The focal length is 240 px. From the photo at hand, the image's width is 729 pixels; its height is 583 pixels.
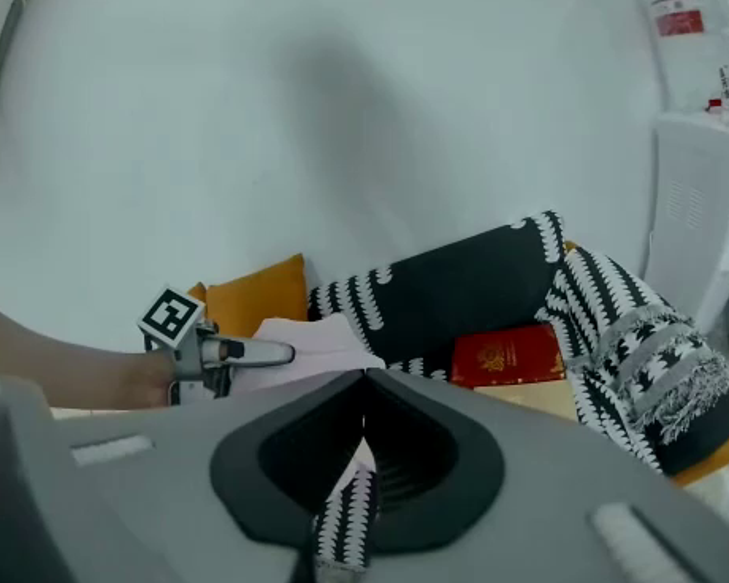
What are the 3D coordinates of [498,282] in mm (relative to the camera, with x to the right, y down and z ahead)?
(366, -17, 605)

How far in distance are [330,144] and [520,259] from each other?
0.575 m

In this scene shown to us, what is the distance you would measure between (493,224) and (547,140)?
0.264 m

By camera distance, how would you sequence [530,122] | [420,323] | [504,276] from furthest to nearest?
[420,323], [504,276], [530,122]

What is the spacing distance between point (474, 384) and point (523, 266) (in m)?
0.332

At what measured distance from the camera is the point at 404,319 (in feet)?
2.270

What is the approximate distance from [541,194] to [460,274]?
0.317 metres

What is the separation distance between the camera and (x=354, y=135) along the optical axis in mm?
490

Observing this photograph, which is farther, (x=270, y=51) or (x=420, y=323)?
(x=420, y=323)

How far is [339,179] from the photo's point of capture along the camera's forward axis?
55.7cm

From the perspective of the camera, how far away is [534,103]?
1.276 feet

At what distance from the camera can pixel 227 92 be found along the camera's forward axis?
433mm

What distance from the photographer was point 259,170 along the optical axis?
1.820 feet

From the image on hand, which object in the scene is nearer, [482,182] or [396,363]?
[482,182]

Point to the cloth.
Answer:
(317, 336)

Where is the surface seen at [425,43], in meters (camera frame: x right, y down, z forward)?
(0.133, -0.533, 0.347)

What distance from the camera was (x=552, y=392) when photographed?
435 millimetres

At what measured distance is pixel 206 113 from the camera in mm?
463
